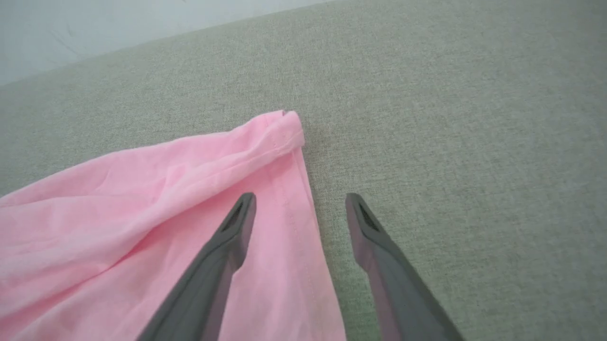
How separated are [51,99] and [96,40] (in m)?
0.260

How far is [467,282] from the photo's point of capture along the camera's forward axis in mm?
115

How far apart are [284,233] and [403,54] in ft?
0.603

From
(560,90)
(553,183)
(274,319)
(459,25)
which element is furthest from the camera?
(459,25)

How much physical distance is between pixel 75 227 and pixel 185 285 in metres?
0.137

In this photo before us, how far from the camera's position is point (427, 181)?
14.0cm

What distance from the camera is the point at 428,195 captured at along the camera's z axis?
0.446 feet

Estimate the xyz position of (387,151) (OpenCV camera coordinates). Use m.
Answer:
(0.056, -0.012, 0.153)

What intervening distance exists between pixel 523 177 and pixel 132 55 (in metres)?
0.405

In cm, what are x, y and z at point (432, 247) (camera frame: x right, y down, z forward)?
(7.0, 4.2, 12.4)

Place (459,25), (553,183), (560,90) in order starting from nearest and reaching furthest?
(553,183) < (560,90) < (459,25)

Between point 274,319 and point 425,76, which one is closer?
point 274,319

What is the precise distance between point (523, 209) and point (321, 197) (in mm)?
112

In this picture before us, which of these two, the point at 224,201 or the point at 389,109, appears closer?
the point at 224,201

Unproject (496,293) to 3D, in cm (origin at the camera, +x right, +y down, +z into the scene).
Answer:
(9.6, 6.1, 11.1)

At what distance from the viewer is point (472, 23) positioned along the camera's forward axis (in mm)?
218

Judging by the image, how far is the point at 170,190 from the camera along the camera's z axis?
0.143m

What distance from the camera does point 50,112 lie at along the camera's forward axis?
0.786 ft

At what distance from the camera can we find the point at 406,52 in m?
0.203

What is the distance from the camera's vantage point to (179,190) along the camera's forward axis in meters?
0.139

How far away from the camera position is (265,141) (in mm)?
144

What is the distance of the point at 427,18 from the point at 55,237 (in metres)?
0.355

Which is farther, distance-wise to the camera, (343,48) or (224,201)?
(343,48)
